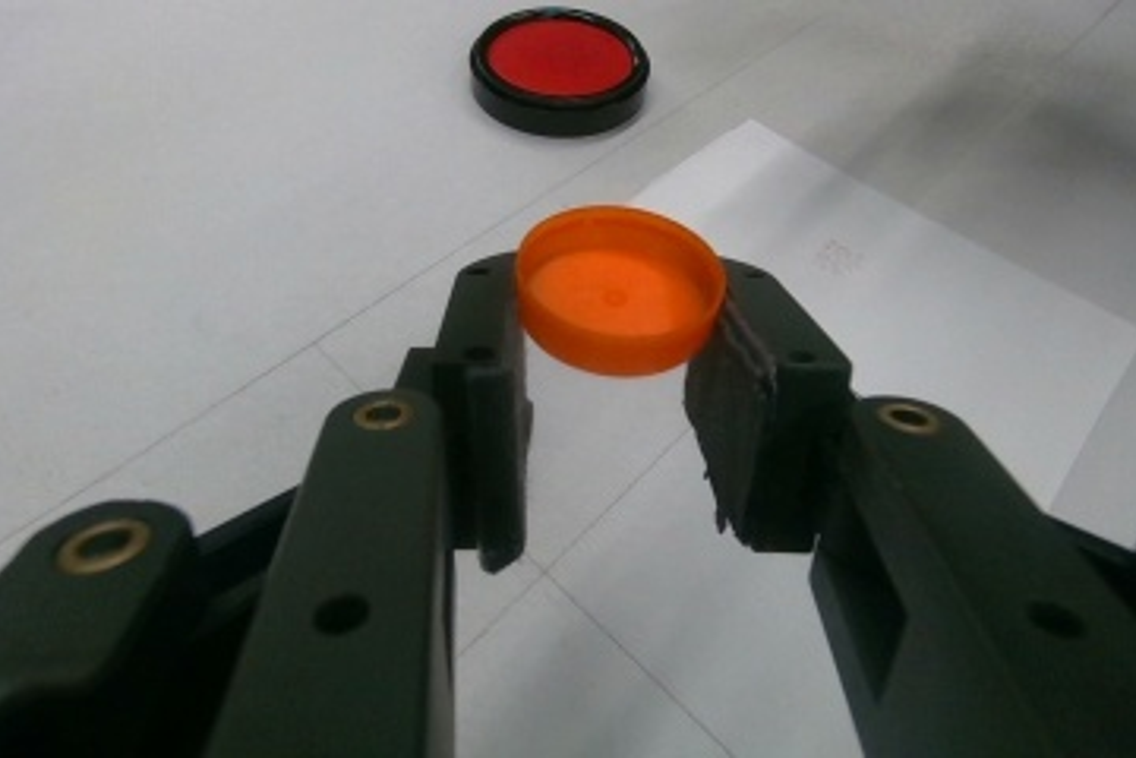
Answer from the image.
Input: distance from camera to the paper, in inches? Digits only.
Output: 8.1
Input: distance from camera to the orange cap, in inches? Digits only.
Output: 4.6
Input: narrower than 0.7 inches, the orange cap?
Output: No.
